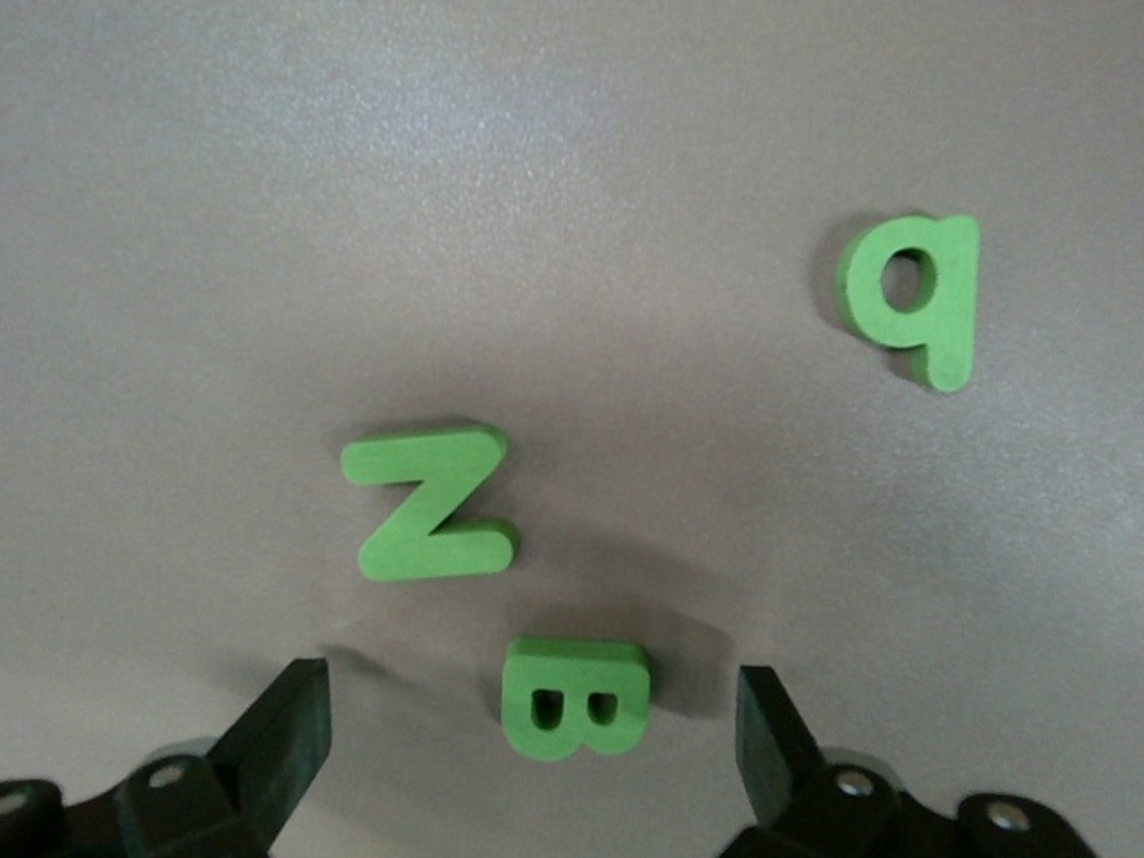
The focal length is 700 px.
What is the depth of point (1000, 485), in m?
0.143
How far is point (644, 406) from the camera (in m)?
0.140
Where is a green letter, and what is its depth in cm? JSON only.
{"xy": [935, 326], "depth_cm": 12.9}
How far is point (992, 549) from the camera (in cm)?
14.6
